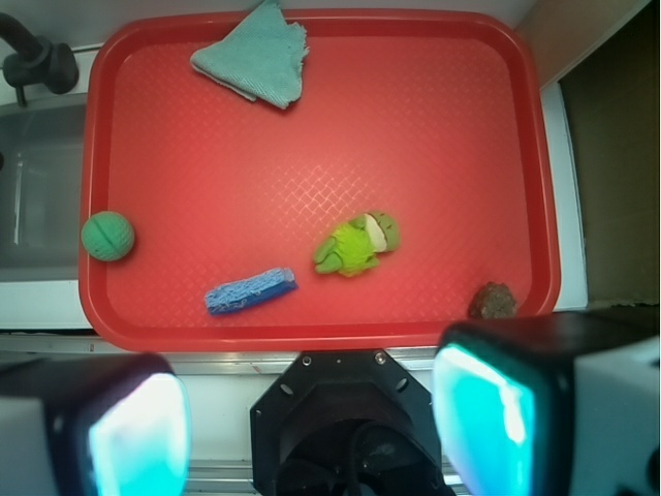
Question: camera to the red tray seen at [311, 124] distance pls
Give it in mm. Just the number.
Answer: 313

Question: Please tell me the depth of the spot at pixel [205, 121] as seen from the camera. Give it in mm. Just the number.
Answer: 314

Question: Judging from the image, how far is the red tray seen at [311, 124] from the spot at pixel [295, 162]? Give it in mm. Just the number.
Answer: 39

Question: Tell me how far into the scene the spot at pixel [312, 266] sits, measured from the camera. Give it in mm. Just the number.
Answer: 303

Question: How far is the spot at pixel [295, 162] from me, looking through this camera? Give it in mm. Just the number.
Answer: 310

Question: Estimate how far from the lens the spot at pixel [395, 382] is. Give it in mm. Just the number.
Answer: 281

Question: i need the depth for the spot at pixel [28, 99]
Give it in mm. Just the number.
Answer: 318

